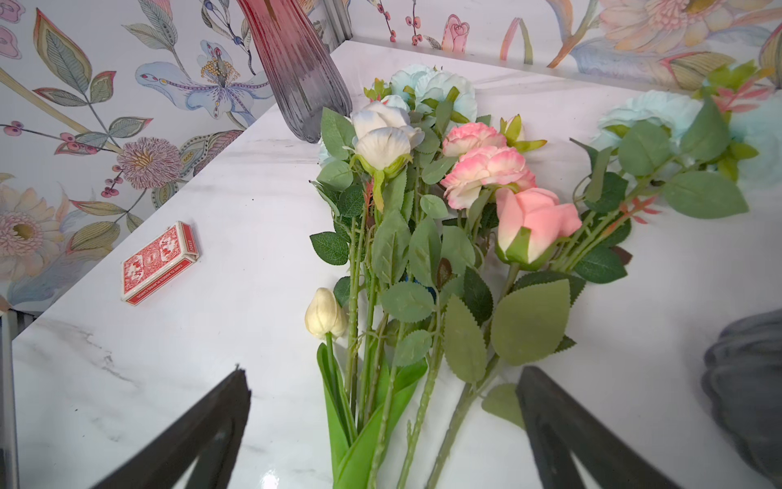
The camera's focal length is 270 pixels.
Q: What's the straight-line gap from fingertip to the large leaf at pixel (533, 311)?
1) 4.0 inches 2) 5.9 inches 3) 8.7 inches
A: 2
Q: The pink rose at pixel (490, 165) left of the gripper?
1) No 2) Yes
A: 1
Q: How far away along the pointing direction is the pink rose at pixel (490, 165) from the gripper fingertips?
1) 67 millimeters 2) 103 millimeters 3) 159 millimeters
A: 3
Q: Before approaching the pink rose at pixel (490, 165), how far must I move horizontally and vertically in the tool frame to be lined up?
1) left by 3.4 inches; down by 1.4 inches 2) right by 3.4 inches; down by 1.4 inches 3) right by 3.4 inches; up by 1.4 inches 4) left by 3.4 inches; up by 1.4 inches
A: 3
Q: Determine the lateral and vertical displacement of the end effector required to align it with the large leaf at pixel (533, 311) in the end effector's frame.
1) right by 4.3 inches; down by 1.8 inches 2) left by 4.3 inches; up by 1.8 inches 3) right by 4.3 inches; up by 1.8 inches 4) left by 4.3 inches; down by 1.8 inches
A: 1
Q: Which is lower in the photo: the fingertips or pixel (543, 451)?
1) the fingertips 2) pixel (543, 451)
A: 2
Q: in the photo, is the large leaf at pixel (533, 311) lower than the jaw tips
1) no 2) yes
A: 1
